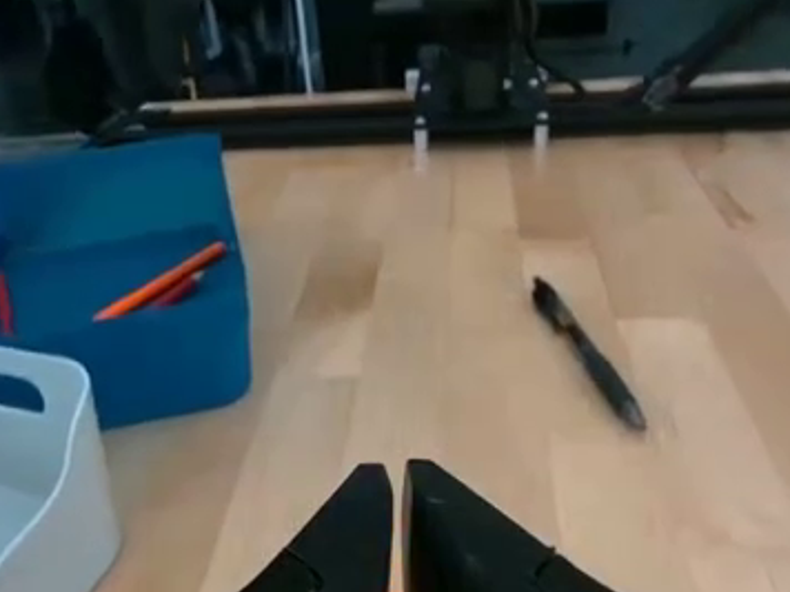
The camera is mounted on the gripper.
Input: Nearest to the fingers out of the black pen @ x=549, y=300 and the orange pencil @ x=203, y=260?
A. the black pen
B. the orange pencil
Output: A
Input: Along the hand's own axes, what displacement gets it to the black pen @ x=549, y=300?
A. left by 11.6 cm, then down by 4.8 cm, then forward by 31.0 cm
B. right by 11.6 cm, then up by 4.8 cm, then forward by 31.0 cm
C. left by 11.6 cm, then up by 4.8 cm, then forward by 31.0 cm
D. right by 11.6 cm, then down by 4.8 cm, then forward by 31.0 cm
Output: D
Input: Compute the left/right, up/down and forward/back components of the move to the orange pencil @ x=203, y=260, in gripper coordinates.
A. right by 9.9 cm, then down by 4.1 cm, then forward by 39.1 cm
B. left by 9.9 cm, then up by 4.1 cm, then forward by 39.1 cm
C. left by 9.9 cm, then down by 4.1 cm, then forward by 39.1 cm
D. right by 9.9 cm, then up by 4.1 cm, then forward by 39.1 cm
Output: C
